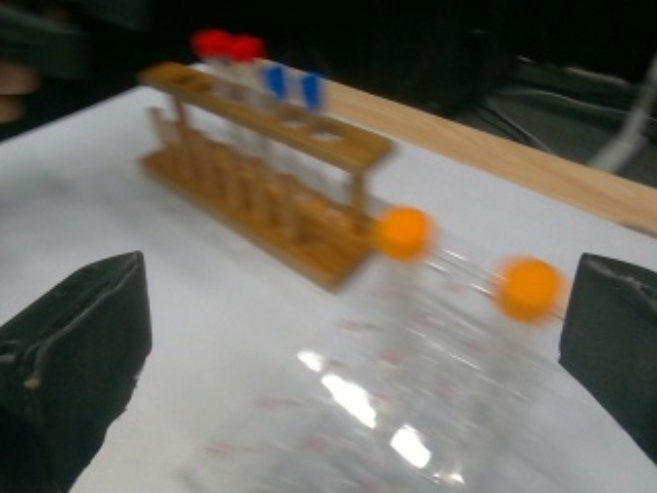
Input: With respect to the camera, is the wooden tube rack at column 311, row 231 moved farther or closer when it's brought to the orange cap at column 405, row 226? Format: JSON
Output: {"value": "closer"}
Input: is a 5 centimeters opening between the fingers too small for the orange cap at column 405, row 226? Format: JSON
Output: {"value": false}
